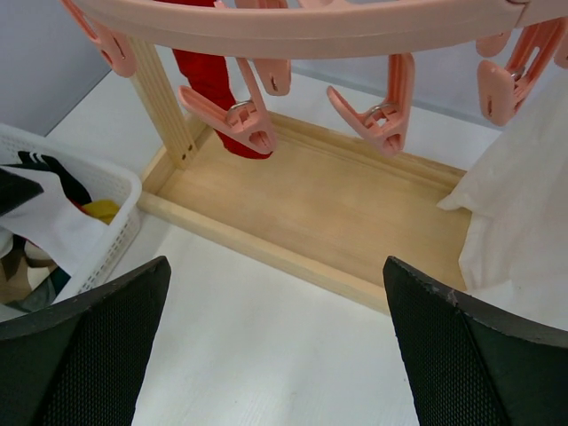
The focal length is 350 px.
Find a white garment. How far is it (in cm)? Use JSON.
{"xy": [48, 219], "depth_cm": 45.8}
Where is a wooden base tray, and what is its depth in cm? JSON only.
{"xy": [320, 210], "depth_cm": 55.0}
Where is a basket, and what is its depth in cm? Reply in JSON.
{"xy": [107, 181], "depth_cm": 51.0}
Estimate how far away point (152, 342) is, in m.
0.130
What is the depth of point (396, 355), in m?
0.446
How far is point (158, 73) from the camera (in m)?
0.455
